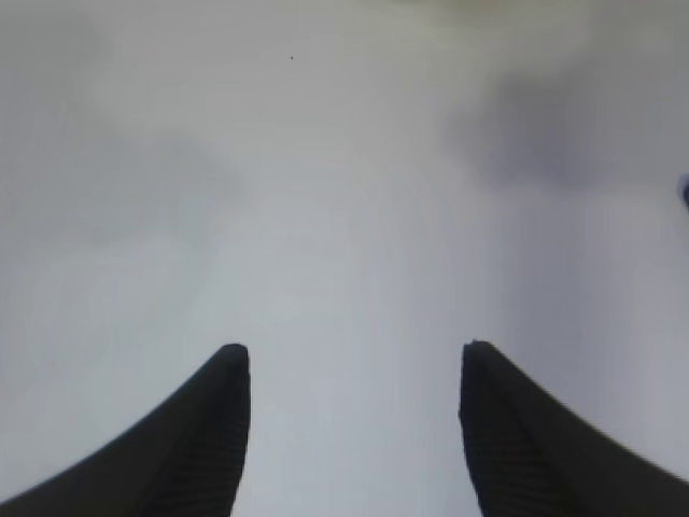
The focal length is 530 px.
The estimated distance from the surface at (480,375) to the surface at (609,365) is 10.4 inches.
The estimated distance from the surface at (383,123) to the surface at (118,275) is 7.9 inches.
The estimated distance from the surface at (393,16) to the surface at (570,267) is 7.7 inches.
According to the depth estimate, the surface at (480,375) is 4.0 inches from the camera.
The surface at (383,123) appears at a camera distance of 13.5 inches.
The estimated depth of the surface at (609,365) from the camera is 12.7 inches.
